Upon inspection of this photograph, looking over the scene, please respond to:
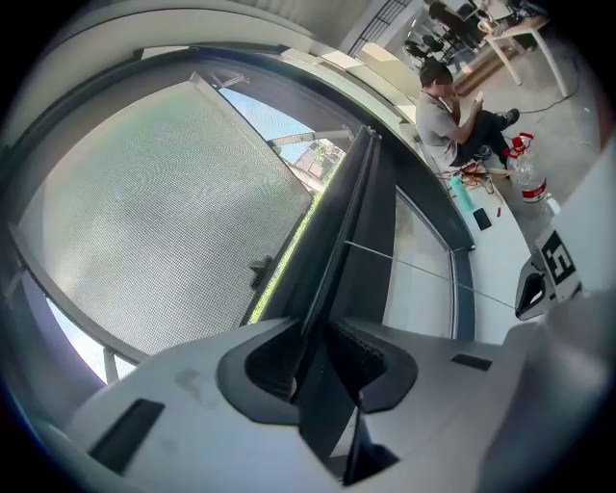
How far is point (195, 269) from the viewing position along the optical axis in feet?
1.087

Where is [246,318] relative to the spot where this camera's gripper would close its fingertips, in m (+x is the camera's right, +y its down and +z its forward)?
(-0.205, 0.171, 0.291)

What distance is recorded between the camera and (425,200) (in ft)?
1.569

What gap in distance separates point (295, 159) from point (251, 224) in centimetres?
30.8

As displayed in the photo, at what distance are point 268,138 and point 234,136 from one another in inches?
5.00

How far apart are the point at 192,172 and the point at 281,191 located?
1.060 feet

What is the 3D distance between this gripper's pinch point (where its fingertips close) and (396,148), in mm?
511

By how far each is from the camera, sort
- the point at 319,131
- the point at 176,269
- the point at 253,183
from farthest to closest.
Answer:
the point at 253,183 → the point at 319,131 → the point at 176,269

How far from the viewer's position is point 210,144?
368 mm

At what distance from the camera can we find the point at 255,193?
1.583ft

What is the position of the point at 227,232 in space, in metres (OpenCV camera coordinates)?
(-0.253, -0.041, 0.405)

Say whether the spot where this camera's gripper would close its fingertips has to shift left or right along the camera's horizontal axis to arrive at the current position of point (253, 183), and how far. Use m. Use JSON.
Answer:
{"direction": "left", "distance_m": 0.214}

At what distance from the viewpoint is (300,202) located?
0.622 meters

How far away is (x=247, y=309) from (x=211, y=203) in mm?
341

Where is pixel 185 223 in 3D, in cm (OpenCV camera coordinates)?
(-34.2, -6.0, 32.2)

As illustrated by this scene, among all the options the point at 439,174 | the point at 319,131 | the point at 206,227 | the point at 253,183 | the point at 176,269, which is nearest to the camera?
the point at 176,269

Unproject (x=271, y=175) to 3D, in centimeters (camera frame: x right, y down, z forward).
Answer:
(-15.4, -27.8, 53.3)

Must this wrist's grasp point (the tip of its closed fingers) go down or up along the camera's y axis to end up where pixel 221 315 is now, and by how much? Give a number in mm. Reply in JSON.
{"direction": "down", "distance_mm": 148}

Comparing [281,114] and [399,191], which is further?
[399,191]

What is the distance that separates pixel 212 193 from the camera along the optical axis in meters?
0.378

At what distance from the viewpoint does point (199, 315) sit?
317 mm

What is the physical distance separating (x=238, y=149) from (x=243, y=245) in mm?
350

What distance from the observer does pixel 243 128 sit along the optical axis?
432 millimetres

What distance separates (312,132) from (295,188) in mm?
245

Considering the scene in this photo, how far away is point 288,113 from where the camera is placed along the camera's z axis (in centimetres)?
38.8

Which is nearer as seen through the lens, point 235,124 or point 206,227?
point 206,227

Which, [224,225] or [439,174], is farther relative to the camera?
[439,174]
